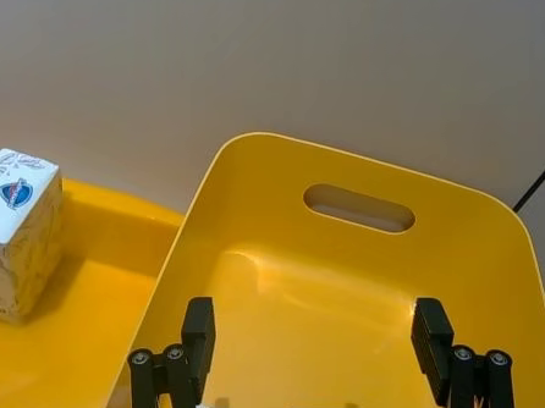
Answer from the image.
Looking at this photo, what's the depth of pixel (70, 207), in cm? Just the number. 31.3
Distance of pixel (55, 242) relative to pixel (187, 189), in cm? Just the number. 10.1
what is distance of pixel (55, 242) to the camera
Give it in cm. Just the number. 32.2
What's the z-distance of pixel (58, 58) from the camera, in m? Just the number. 0.311
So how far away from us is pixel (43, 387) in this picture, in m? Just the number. 0.295
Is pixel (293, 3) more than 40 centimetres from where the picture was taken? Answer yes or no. no
